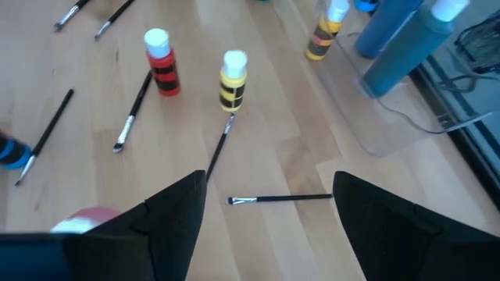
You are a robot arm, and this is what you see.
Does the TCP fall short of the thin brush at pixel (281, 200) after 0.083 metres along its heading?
Yes
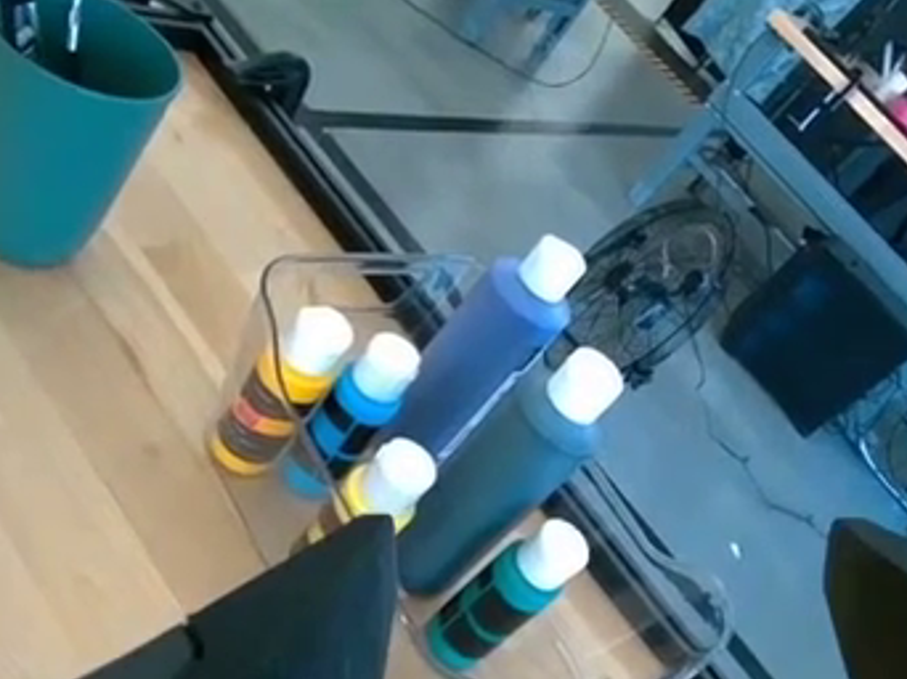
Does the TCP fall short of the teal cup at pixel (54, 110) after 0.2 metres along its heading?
Yes
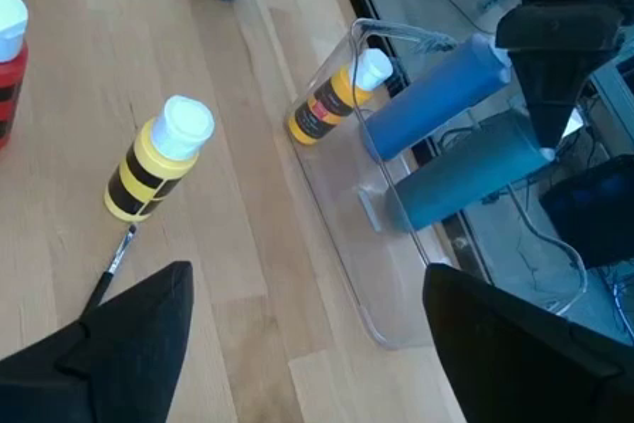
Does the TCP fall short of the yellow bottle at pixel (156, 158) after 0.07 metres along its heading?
Yes
